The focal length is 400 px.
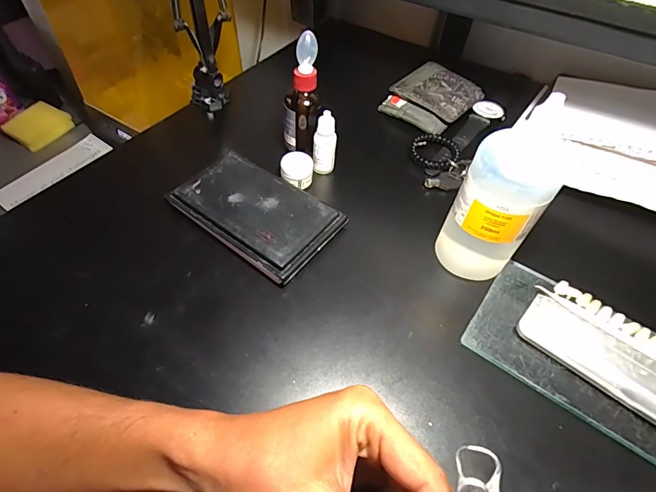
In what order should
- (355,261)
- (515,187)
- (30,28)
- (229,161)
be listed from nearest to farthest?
1. (515,187)
2. (355,261)
3. (229,161)
4. (30,28)

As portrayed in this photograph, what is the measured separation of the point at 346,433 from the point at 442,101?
1.340 feet

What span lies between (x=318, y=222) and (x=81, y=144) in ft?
2.048

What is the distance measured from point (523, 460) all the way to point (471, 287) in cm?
13.4

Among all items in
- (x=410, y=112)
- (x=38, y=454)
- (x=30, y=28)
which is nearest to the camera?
(x=38, y=454)

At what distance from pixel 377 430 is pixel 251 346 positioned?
14.4 centimetres

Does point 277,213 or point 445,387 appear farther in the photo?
point 277,213

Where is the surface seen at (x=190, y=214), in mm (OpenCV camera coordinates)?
(-133, -30, 369)

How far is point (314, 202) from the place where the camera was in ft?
1.259

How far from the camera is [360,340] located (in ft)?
1.045

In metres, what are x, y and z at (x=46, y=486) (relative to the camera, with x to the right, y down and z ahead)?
(-0.148, 0.127, 0.193)

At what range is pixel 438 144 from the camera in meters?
0.473

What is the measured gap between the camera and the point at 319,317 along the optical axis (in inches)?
13.01

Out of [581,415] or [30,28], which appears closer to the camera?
[581,415]

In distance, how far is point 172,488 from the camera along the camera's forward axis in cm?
20.0

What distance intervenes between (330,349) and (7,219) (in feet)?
1.175

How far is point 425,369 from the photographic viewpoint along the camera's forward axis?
0.311 m

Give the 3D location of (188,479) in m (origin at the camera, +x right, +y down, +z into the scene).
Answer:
(-0.071, 0.118, 0.194)

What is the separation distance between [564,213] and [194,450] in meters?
0.397

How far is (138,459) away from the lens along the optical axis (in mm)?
198

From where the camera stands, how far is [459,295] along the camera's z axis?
35.4 centimetres

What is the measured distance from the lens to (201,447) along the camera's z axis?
0.637ft

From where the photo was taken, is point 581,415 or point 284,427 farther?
point 581,415
